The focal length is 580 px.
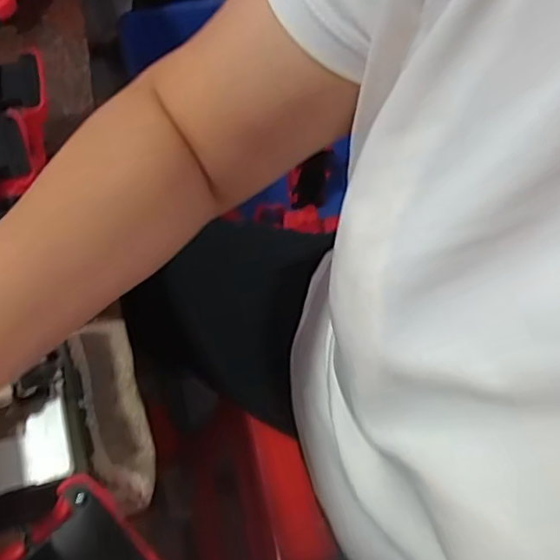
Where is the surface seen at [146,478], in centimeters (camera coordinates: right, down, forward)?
(-8.9, 12.8, 36.4)

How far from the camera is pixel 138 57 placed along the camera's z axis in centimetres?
108.5

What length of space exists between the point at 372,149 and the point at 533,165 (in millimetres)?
60

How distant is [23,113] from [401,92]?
1.133 ft

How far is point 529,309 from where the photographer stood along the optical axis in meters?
0.198

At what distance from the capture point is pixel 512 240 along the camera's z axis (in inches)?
7.84

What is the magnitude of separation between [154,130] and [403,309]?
0.147 m

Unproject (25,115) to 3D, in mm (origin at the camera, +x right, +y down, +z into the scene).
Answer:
(-209, -135, 442)

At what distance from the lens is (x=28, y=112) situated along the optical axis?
442 mm

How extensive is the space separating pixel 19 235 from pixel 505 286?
17.4 centimetres

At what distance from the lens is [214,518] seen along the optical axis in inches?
33.63

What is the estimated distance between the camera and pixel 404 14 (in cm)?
21.6

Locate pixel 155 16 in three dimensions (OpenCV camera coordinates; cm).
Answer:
(-24.2, -49.8, 106.8)

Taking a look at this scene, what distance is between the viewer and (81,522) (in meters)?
0.286

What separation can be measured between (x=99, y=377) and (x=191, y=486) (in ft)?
1.737

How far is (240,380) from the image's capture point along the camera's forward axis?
633 mm

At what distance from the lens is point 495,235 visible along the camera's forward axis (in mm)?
200

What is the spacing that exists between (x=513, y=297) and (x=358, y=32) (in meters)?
0.111
